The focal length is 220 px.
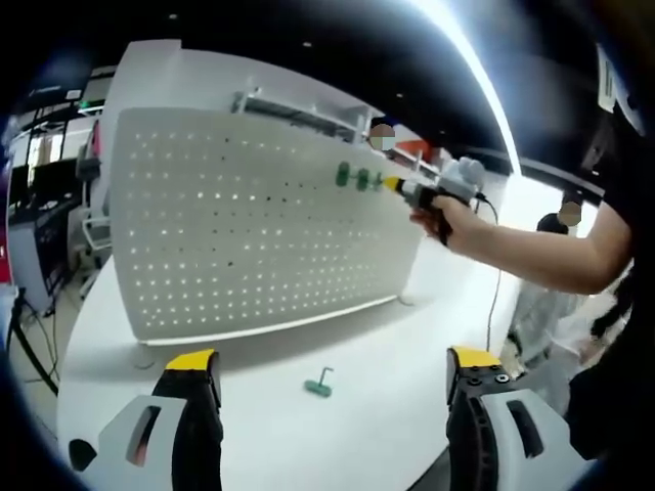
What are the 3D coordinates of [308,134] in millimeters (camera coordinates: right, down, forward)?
(-35, -179, 301)

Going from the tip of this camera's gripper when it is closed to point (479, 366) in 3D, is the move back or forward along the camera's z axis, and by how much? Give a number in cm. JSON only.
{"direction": "back", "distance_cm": 5.1}

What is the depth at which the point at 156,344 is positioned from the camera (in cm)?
26.3

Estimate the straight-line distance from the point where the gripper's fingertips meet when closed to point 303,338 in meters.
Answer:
0.314

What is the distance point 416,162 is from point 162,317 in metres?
4.105

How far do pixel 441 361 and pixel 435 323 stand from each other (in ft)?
0.538

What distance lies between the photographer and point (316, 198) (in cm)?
35.7

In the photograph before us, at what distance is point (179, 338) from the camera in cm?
29.1

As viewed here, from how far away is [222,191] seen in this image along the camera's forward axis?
26.3cm

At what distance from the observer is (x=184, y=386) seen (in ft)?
0.197

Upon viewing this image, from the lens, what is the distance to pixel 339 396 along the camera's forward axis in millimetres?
288

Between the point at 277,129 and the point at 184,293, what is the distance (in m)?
0.281

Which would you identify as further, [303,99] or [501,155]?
[501,155]

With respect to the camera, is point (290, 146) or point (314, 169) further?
point (314, 169)

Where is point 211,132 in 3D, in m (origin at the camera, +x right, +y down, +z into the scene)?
(-0.154, -0.153, 0.220)

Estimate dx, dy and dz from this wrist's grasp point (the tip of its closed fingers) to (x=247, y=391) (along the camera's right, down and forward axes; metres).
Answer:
(-0.122, 0.159, 0.134)

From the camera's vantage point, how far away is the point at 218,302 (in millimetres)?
318

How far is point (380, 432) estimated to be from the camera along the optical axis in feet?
0.748

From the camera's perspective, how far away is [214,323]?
1.067 feet

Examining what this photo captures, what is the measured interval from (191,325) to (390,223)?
46.7 centimetres

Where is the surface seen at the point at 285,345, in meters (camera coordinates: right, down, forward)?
(-0.087, 0.178, 0.378)

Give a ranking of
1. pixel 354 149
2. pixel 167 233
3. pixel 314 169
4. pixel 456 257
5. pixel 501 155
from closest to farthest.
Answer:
pixel 167 233 → pixel 314 169 → pixel 354 149 → pixel 456 257 → pixel 501 155

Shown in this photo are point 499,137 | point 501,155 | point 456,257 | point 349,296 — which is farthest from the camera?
point 501,155

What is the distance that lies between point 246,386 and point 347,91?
3.698 m

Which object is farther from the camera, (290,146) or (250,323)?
(250,323)

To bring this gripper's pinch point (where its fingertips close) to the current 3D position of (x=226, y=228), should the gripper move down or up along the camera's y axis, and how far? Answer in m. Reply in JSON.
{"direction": "up", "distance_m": 0.082}

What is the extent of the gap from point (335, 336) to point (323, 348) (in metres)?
0.049
